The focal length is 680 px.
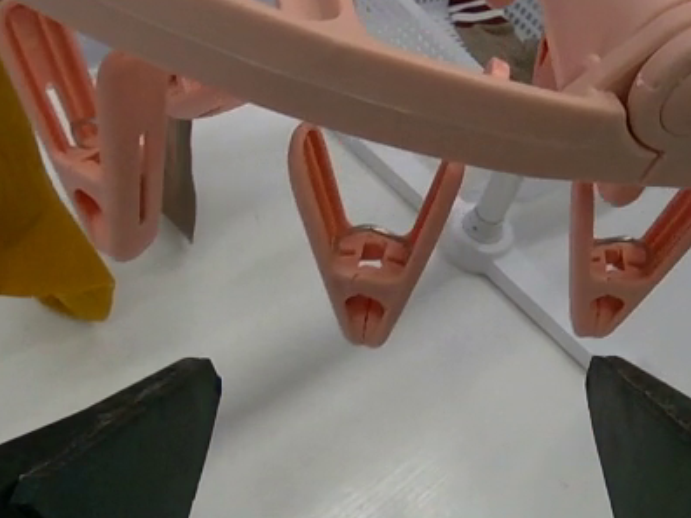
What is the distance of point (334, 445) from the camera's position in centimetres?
44.4

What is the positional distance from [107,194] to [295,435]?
0.317m

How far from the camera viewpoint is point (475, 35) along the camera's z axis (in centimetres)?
77.8

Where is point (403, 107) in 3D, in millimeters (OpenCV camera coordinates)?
(10, -24, 111)

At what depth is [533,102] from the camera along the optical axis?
111 mm

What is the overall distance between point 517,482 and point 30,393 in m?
0.315

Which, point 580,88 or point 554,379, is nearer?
point 580,88

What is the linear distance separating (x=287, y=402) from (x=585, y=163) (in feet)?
1.203

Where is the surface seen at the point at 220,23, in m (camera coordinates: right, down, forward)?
(-0.018, -0.034, 0.104)

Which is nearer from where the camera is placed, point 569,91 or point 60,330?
point 569,91

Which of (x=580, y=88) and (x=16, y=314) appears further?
(x=16, y=314)

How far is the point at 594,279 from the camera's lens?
0.163m

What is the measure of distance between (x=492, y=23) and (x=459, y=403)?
505mm

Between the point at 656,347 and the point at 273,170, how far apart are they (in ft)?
1.185

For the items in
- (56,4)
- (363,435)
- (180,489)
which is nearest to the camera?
(56,4)

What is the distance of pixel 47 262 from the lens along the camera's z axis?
14.75 inches

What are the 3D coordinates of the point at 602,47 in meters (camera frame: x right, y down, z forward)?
(0.044, -0.036, 0.113)

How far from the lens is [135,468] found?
0.113m

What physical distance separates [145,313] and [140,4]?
15.57 inches

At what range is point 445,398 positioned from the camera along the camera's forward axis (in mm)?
483

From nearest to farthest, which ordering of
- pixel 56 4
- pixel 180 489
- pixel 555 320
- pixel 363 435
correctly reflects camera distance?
pixel 56 4 < pixel 180 489 < pixel 363 435 < pixel 555 320

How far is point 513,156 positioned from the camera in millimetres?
117

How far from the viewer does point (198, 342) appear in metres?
0.473
